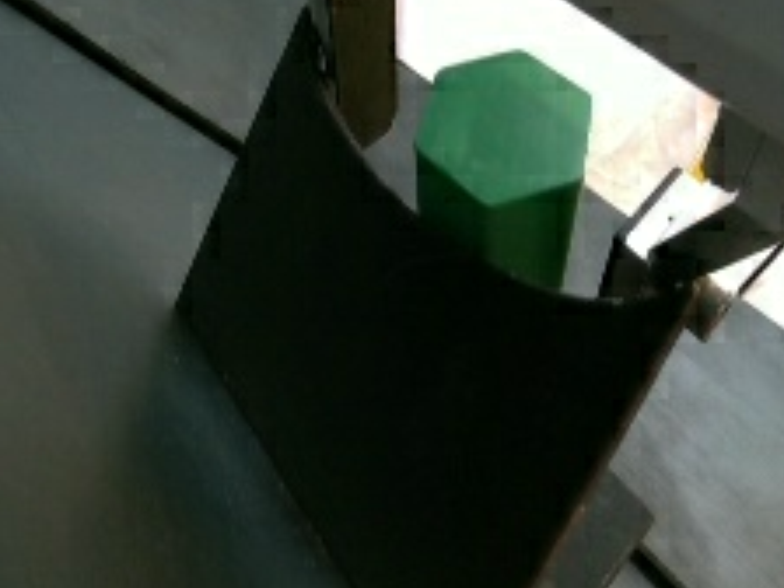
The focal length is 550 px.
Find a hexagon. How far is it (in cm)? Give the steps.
Location: (502, 141)
Edge pixels: (419, 146), (583, 180)
Size in the image = sqrt((583 - 419)^2 + (180 - 146)^2) = 167 px
Real size: about 3.5 cm
Distance from the camera = focal length * real size / size in the image = 550 * 3.5 / 167 = 11.5 cm
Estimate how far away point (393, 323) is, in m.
0.12
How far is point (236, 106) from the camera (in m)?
0.43
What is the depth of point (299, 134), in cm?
14.3
